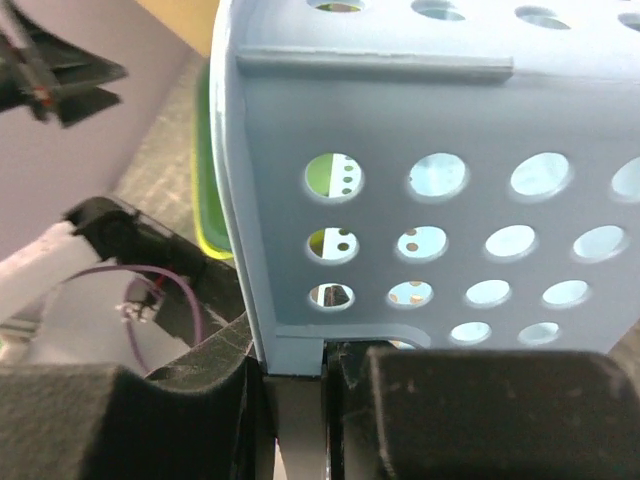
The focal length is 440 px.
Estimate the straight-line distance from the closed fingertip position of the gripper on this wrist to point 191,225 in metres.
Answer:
0.57

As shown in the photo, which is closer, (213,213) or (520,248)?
(520,248)

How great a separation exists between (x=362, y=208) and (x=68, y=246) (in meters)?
0.59

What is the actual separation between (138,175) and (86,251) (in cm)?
29.7

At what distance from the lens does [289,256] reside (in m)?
0.08

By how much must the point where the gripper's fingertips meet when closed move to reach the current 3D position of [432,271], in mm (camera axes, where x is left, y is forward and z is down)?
(-25, -70, -12)

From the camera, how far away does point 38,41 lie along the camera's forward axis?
0.43 m

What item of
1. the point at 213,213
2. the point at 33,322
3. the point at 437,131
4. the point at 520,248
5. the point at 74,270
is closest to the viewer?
the point at 437,131

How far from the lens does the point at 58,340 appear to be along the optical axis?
2.546 ft

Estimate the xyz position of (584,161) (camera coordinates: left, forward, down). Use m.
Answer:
(-0.039, 0.063, -0.012)

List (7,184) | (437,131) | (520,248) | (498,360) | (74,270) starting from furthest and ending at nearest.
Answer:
1. (7,184)
2. (74,270)
3. (520,248)
4. (437,131)
5. (498,360)

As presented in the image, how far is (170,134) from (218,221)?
0.38 metres

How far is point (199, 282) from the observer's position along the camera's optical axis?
0.62 metres

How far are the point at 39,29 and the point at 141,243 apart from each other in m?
0.28

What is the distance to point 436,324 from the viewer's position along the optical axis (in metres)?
0.09

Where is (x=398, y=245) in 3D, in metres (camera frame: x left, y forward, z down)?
(-0.014, 0.076, 0.001)

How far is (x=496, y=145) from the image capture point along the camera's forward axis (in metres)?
0.06

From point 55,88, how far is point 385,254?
1.571ft

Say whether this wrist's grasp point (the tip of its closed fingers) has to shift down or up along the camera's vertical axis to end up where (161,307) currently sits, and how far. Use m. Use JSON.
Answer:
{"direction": "down", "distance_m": 0.082}

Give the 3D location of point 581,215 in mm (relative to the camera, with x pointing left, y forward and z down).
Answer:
(-43, 71, -4)

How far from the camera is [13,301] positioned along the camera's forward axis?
535mm

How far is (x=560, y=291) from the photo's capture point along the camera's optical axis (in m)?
0.09

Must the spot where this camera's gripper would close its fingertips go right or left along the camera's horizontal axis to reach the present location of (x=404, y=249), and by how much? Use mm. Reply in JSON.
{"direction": "right", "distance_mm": 19}

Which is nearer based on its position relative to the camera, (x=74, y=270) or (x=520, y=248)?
(x=520, y=248)

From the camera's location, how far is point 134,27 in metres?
0.81

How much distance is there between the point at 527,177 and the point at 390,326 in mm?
42

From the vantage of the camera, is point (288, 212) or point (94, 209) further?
point (94, 209)
